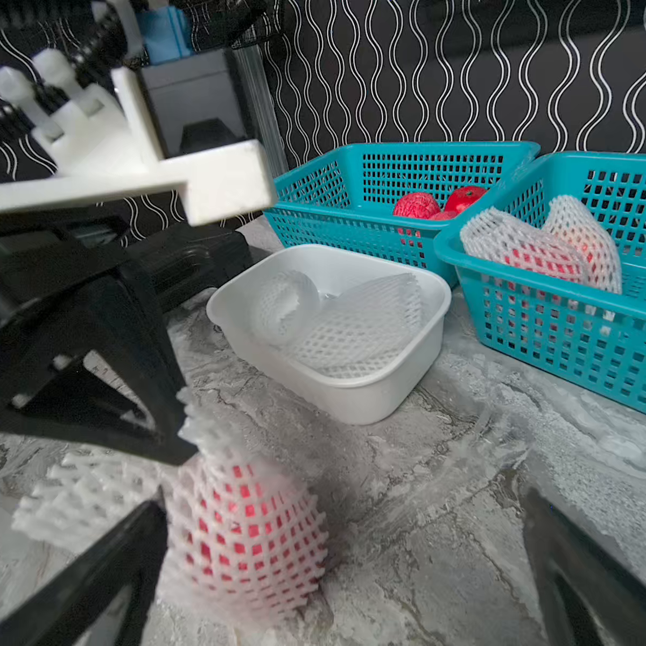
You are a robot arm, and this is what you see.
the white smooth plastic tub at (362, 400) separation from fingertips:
18.6cm.
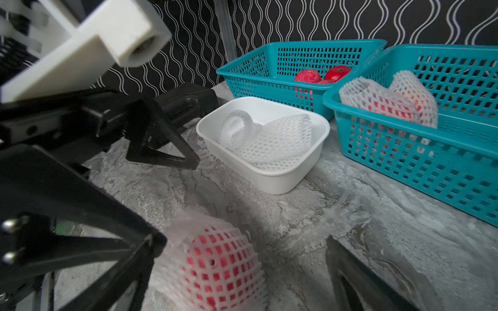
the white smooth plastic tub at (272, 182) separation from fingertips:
15.9cm.
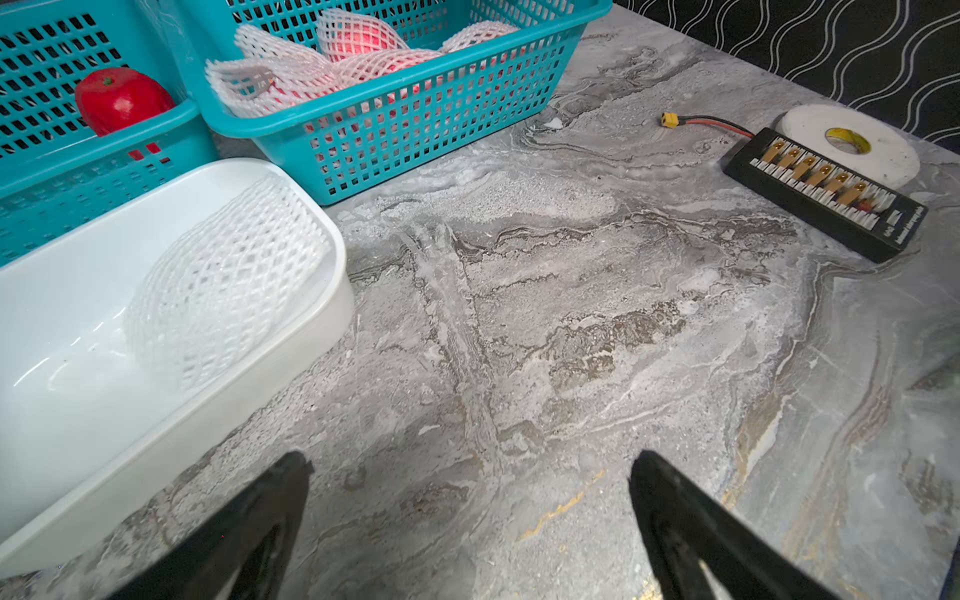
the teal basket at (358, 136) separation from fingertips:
24.8cm.
